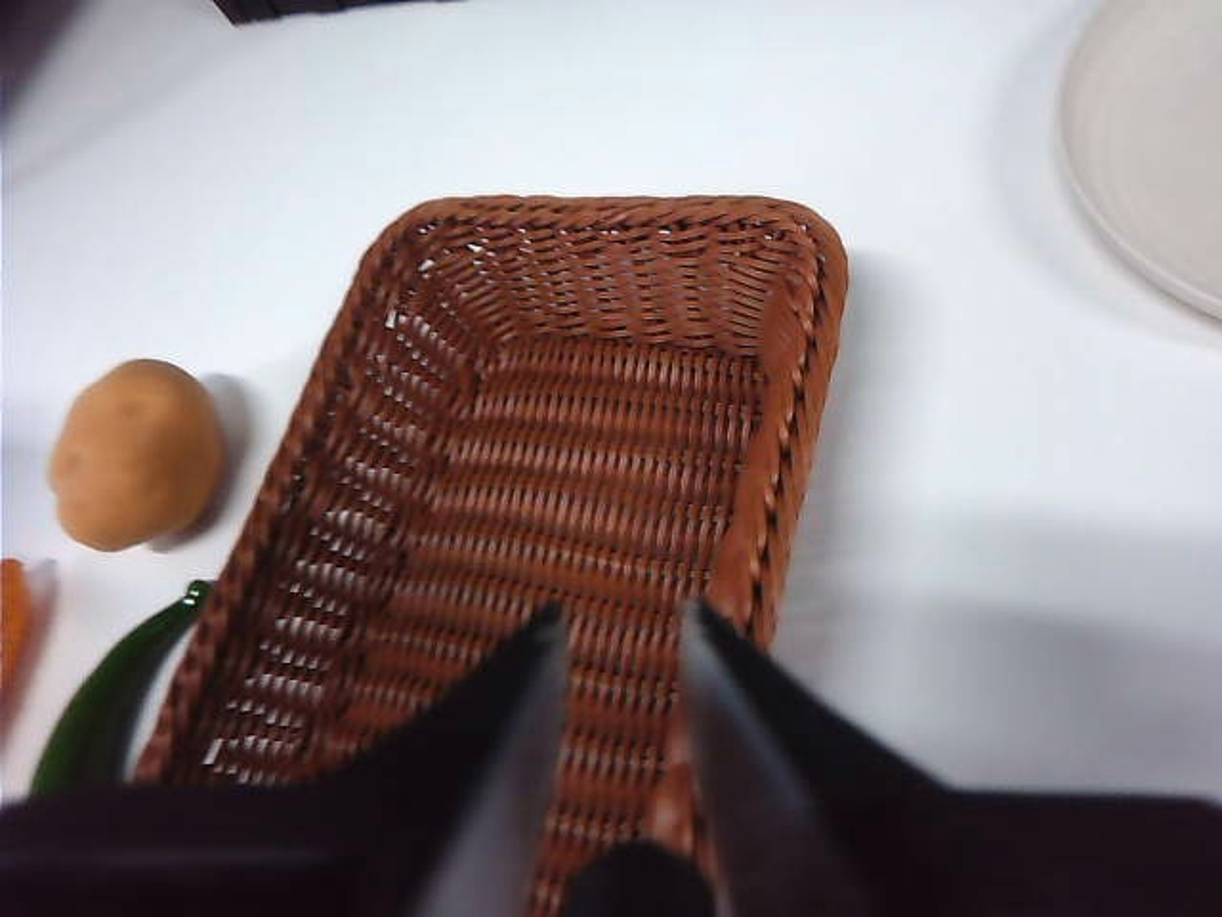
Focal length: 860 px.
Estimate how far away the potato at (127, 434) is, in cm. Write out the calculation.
Real size ≈ 7.5 cm
Endpoints: (109, 374), (159, 536)
Apparent size = √((159 - 109)² + (536 - 374)²) = 170 px
Distance from the camera = focal length × real size / apparent size = 860 × 7.5 / 170 = 37.9 cm
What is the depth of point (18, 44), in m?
0.698
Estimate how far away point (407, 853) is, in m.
0.063
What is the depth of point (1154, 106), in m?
0.334
